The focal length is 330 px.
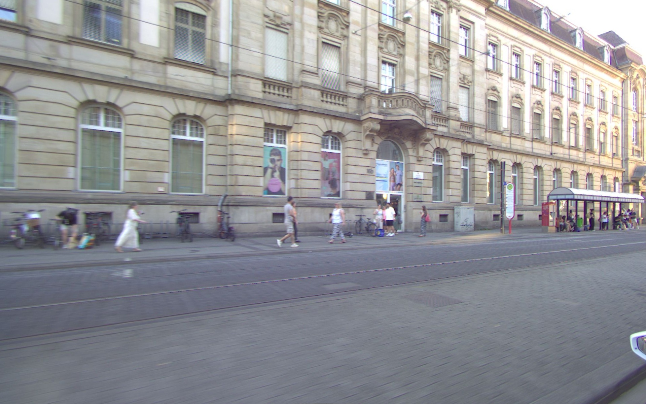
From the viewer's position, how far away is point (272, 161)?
17090 mm

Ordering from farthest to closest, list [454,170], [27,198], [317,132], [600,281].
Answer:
[454,170] → [317,132] → [27,198] → [600,281]

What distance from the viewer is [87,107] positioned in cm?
1386

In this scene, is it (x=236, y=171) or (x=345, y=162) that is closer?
(x=236, y=171)

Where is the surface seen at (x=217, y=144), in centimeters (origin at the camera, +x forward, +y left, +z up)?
(1581, 516, 276)

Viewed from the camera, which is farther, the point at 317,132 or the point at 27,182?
the point at 317,132

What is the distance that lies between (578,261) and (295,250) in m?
7.72

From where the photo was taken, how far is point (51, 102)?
41.6 ft

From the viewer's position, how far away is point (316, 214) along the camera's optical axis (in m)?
17.2

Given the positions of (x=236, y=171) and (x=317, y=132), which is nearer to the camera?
(x=236, y=171)

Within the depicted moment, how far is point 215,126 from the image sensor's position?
15.7 meters

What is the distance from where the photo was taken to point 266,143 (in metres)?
16.9

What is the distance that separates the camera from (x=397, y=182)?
21.1 m

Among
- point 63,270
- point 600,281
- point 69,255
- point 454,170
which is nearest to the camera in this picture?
point 600,281

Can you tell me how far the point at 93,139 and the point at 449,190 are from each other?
20.5 metres

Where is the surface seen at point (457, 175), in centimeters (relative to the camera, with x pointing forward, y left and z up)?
(2333, -926, 192)

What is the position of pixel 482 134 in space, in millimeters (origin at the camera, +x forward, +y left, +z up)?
(25473, -12069, 5164)

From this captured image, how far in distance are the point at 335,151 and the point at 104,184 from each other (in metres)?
11.2

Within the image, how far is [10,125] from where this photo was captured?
12732mm

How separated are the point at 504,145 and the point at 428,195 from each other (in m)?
10.7

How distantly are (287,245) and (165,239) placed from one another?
5.48 metres

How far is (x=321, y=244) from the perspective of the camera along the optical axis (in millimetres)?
11717

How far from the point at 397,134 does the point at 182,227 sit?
13.4 m
